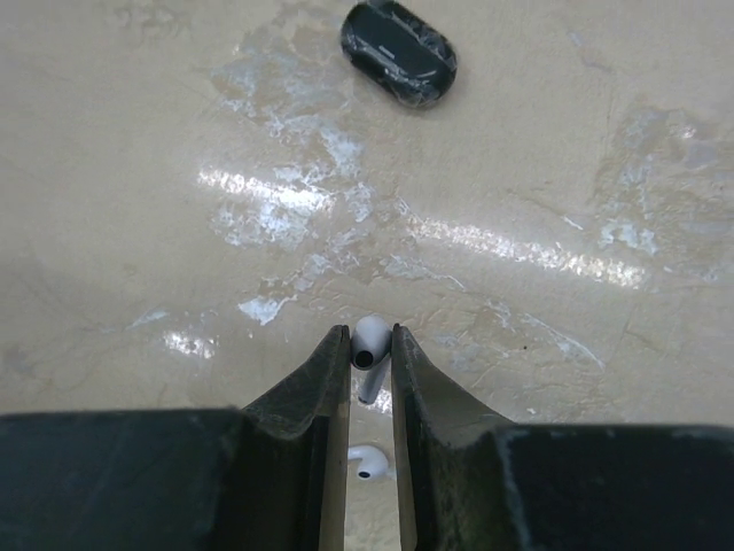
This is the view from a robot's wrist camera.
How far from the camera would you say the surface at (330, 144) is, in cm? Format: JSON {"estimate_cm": 25.4}
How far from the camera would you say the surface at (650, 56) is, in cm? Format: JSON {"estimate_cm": 23.4}
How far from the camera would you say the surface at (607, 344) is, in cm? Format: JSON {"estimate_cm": 23.4}
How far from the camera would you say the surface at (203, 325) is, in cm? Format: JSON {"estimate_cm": 26.1}
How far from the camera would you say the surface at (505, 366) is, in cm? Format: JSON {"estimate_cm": 24.0}
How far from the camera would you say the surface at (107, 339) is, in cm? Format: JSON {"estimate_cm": 26.9}
